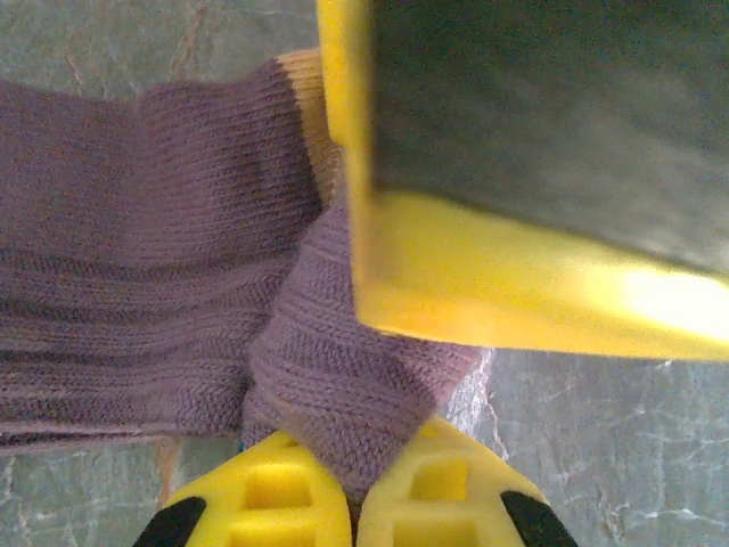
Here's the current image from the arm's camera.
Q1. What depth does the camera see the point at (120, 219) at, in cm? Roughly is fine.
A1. Around 11 cm

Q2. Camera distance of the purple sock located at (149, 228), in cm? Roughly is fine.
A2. Around 10 cm

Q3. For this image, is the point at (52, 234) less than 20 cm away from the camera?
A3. Yes

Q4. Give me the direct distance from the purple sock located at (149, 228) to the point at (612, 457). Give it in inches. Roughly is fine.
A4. Around 6 in

